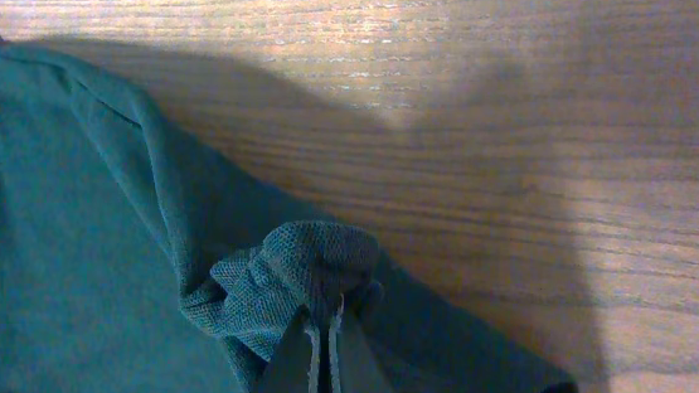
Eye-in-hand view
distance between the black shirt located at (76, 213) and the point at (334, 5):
20 centimetres
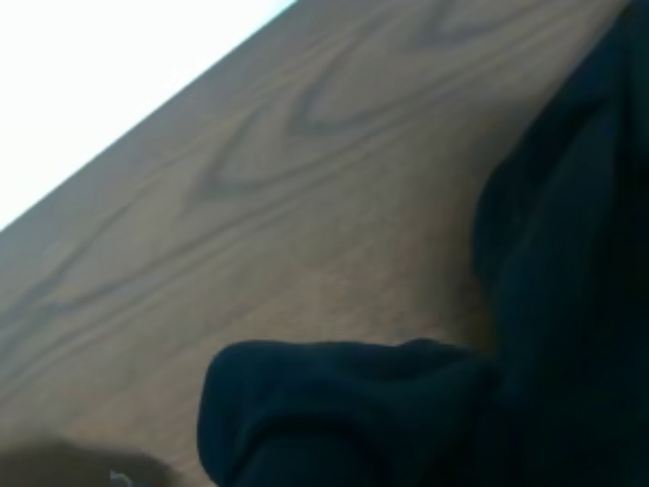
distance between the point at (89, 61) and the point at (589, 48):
36 centimetres
